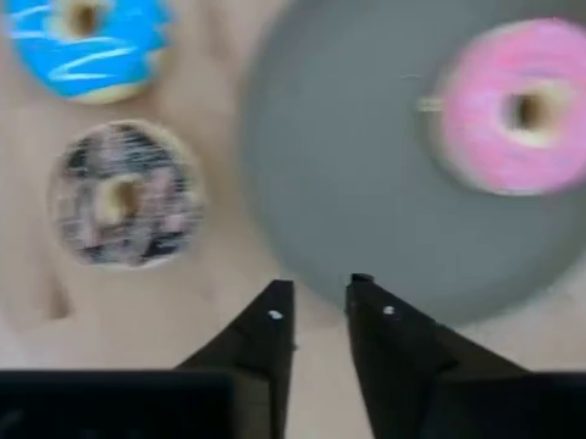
**Which has the lower depth value, the spot at pixel x=285, y=333 or the spot at pixel x=94, y=207?
A: the spot at pixel x=94, y=207 B: the spot at pixel x=285, y=333**
B

**Please verify whether the lens is less than 0.3 metres from the spot at pixel x=132, y=34.
A: No B: Yes**
B

**What's the distance to the spot at pixel x=385, y=96 from the camera position?
A: 0.218 metres B: 0.107 metres C: 0.052 metres D: 0.026 metres**
A

**I'd like the distance from the camera to the spot at pixel x=537, y=123.
A: 0.135 metres B: 0.192 metres**
B

